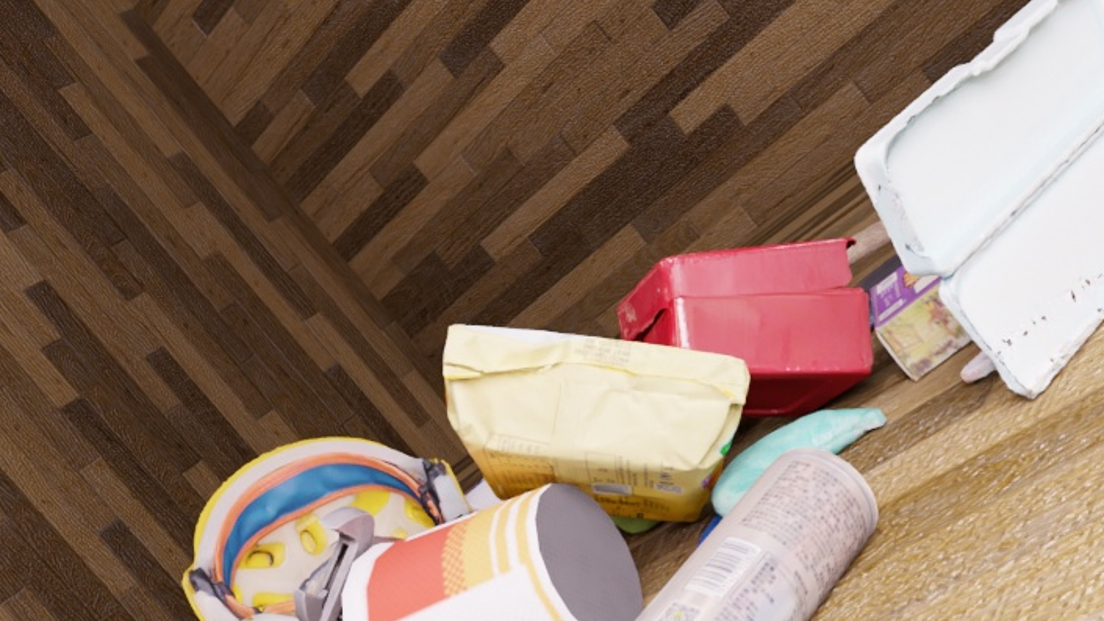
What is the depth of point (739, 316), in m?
0.840
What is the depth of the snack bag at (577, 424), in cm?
82.8
